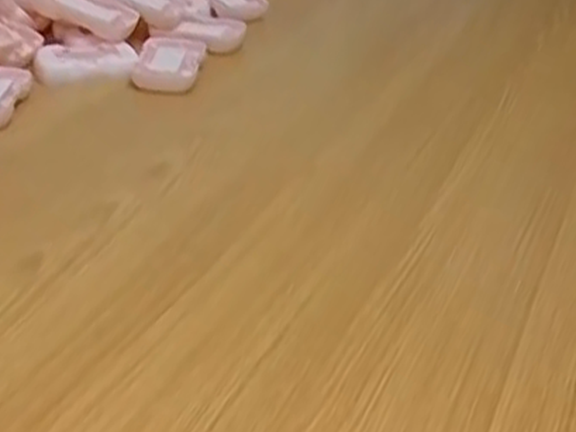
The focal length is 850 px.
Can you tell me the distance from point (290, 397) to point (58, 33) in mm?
528

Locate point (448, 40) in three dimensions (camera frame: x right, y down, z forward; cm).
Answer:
(19.6, -21.4, 104.5)

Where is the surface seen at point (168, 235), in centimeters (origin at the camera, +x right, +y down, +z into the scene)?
(-7.6, 1.3, 54.2)

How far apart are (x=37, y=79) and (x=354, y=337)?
1.324ft

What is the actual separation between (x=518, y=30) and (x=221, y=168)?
571 millimetres

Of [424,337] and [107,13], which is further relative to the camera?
[107,13]

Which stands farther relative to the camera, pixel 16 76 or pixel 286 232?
pixel 16 76

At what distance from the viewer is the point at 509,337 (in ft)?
1.59

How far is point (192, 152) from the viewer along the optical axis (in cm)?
64.2

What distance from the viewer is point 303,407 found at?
417 mm

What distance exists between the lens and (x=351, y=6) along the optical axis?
3.469 feet

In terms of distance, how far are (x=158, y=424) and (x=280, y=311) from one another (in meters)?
0.11

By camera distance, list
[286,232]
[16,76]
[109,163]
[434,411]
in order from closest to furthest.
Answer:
[434,411]
[286,232]
[109,163]
[16,76]

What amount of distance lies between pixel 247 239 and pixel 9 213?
0.514 feet

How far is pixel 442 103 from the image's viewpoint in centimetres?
101.1

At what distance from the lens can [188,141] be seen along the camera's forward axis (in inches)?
25.95

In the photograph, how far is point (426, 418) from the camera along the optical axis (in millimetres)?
417

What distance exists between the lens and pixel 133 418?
1.326 feet

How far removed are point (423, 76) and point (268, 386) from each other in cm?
66.3

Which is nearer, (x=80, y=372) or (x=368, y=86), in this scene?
(x=80, y=372)

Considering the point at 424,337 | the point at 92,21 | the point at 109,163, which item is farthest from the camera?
the point at 92,21

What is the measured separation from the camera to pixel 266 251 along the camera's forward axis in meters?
0.53

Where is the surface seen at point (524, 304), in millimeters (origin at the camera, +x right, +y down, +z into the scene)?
(144, 54, 513)
